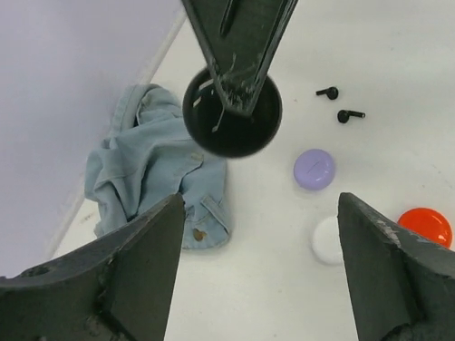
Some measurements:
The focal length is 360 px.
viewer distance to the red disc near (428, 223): 32.1 cm.
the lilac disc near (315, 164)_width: 4.7 cm.
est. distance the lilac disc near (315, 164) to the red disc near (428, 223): 13.3 cm.
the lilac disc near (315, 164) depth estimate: 40.4 cm.
